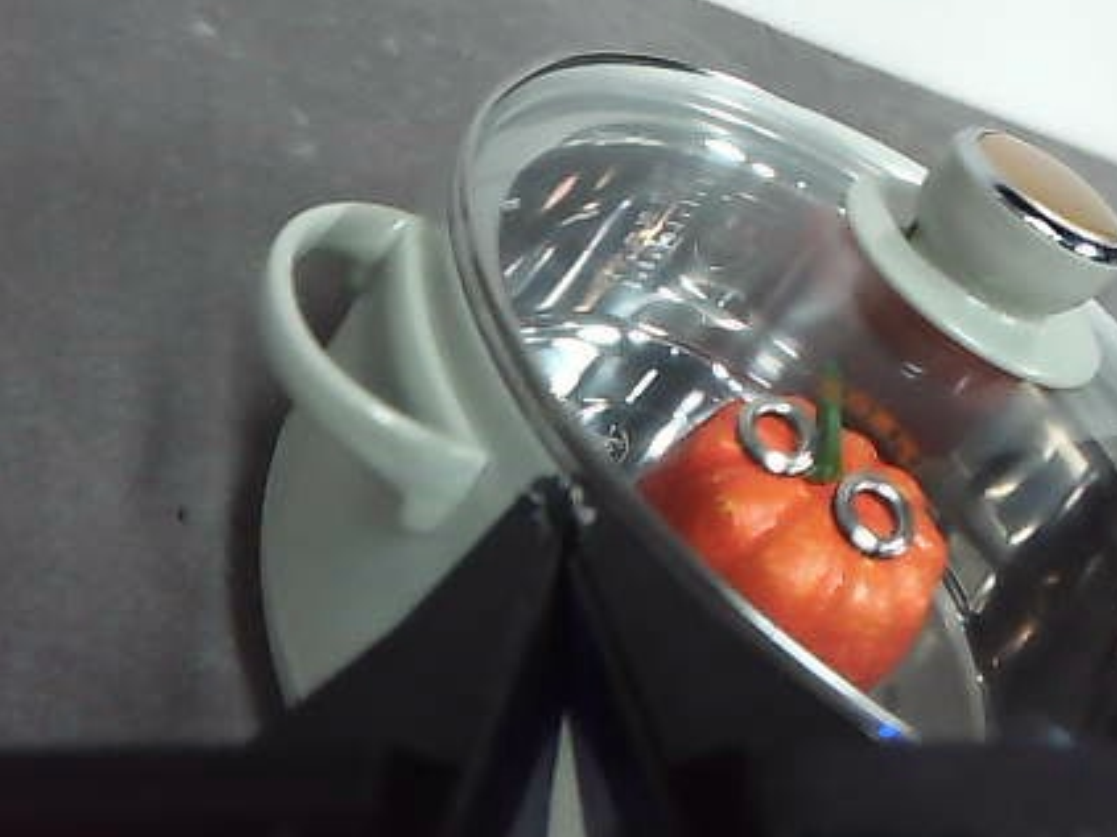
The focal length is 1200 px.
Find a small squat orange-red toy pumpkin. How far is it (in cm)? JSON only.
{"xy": [843, 587], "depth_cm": 28.5}
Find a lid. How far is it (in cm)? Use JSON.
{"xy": [703, 265], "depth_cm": 38.3}
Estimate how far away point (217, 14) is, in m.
0.544
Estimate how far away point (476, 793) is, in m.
0.078
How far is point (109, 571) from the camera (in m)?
0.310
